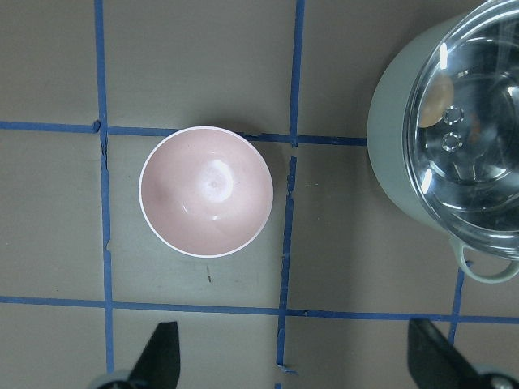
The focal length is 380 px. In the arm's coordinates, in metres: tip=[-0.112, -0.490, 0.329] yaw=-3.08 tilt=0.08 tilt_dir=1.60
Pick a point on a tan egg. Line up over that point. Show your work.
Tan egg: pixel (439, 96)
Going straight down, the gripper lands at: (273, 204)
Offset right in the image ≈ 0.174 m
Offset up in the image ≈ 0.115 m
Image right, in the arm's axes = (cos(yaw), sin(yaw)) = (cos(-3.08), sin(-3.08)) = (-0.998, -0.062)
Image up, in the arm's axes = (-sin(yaw), cos(yaw)) = (0.062, -0.998)
Move = offset right × image right + offset up × image up = 0.174 × (-0.998, -0.062) + 0.115 × (0.062, -0.998) = (-0.167, -0.126) m
Goal = tip + move = (-0.112, -0.490) + (-0.167, -0.126) = (-0.279, -0.616) m
Length of the move = √((-0.167)² + (-0.126)²) = 0.209 m
Already lined up (within 0.02 m)? 0.209 ≥ 0.02, so no
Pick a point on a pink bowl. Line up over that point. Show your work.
Pink bowl: pixel (206, 192)
Going straight down, the gripper lands at: (273, 204)
Offset right in the image ≈ -0.083 m
Offset up in the image ≈ 0.004 m
Image right, in the arm's axes = (cos(yaw), sin(yaw)) = (cos(-3.08), sin(-3.08)) = (-0.998, -0.062)
Image up, in the arm's axes = (-sin(yaw), cos(yaw)) = (0.062, -0.998)
Move = offset right × image right + offset up × image up = -0.083 × (-0.998, -0.062) + 0.004 × (0.062, -0.998) = (0.083, 0.001) m
Goal = tip + move = (-0.112, -0.490) + (0.083, 0.001) = (-0.029, -0.489) m
Length of the move = √(0.083² + 0.001²) = 0.083 m
Already lined up (within 0.02 m)? 0.083 ≥ 0.02, so no
